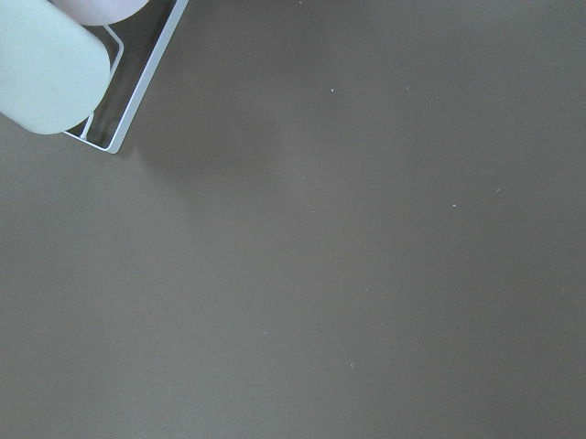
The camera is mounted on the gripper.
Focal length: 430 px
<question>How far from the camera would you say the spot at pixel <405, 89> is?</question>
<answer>343 mm</answer>
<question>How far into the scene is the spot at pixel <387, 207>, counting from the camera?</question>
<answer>342 mm</answer>
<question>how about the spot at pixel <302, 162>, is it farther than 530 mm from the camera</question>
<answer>no</answer>
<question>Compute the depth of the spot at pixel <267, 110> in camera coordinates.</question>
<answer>350 mm</answer>
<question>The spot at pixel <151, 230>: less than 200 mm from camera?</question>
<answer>no</answer>
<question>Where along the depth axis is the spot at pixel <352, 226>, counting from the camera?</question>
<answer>344 mm</answer>
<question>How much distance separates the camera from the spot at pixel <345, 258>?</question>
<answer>344 mm</answer>
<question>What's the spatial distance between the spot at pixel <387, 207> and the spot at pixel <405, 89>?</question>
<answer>96 mm</answer>
